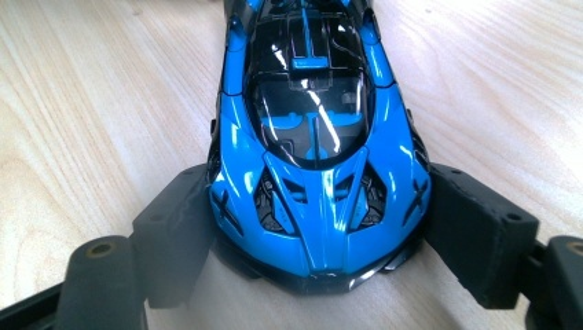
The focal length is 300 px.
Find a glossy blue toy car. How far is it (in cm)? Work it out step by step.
Pixel: (318, 175)
Edge pixels: (212, 146), (422, 146)
Size in the image = 422 - 212 = 210 px
Actual size ≈ 5.8 cm
Distance = focal length × actual size / size in the image = 300 × 5.8 / 210 = 8.3 cm
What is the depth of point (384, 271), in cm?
9.3
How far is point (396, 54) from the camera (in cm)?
14.7
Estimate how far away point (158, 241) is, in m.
0.061
